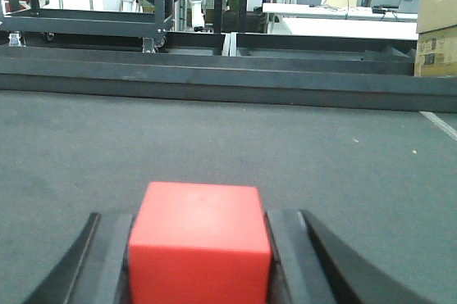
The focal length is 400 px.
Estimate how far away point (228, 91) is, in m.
0.910
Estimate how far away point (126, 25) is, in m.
1.580
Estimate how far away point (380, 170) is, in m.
0.646
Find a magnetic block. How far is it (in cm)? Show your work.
Position in the image: (200, 251)
Edge pixels: (129, 260), (270, 260)
Apparent size = 270 - 129 = 141 px
True size ≈ 3.2 cm
Distance from the camera = focal length · true size / apparent size = 400 · 3.2 / 141 = 9.1 cm
